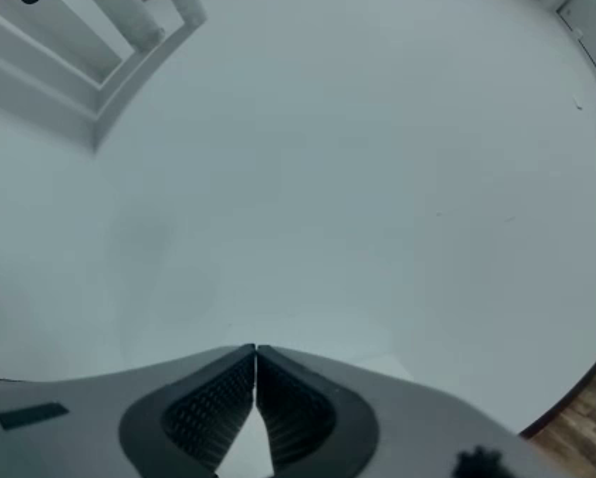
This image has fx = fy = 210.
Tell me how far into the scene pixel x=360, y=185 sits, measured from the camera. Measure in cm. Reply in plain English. Pixel x=360, y=185 lies at roughly 53 centimeters from the camera.
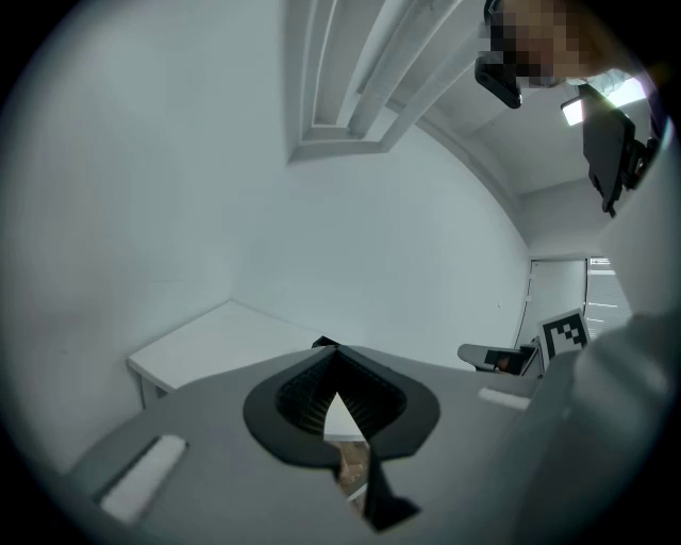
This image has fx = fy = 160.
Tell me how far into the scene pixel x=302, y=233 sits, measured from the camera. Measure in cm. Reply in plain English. Pixel x=302, y=233 lies at roughly 82 centimeters from the camera.
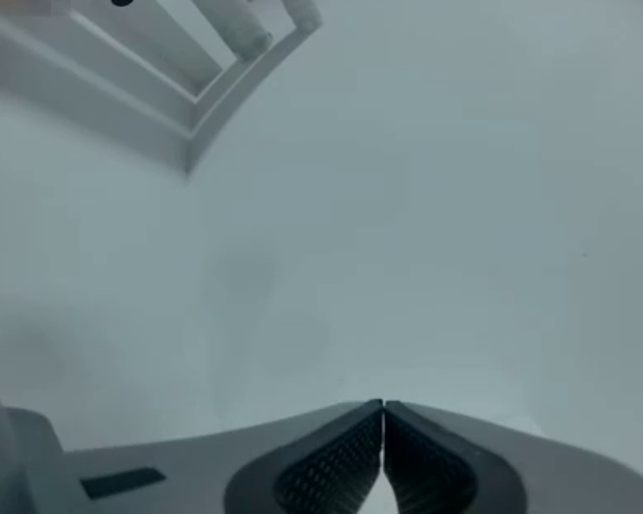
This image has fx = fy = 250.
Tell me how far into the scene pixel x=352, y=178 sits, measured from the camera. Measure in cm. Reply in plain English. Pixel x=352, y=178 lies at roughly 58 centimeters from the camera.
